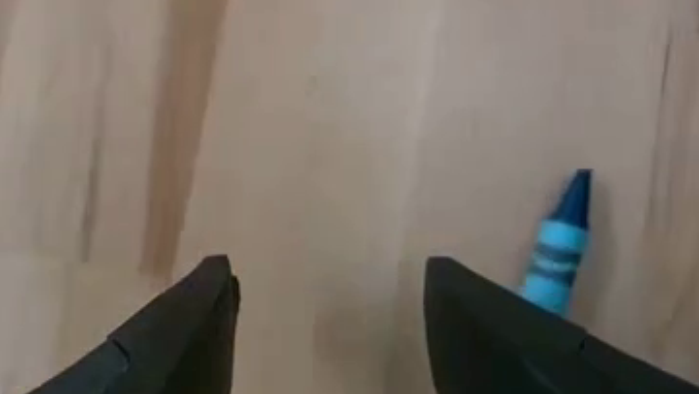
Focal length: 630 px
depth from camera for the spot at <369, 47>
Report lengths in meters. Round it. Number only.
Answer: 0.13
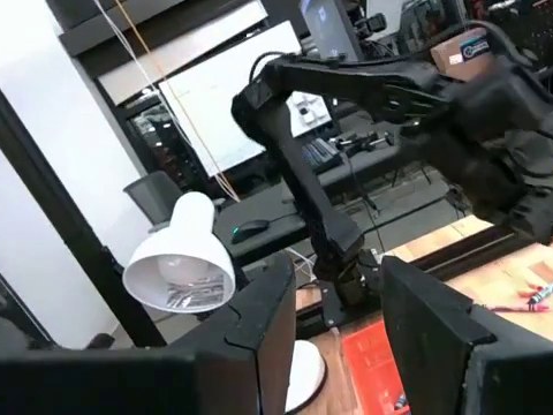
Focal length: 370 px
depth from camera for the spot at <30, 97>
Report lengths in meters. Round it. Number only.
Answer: 2.83
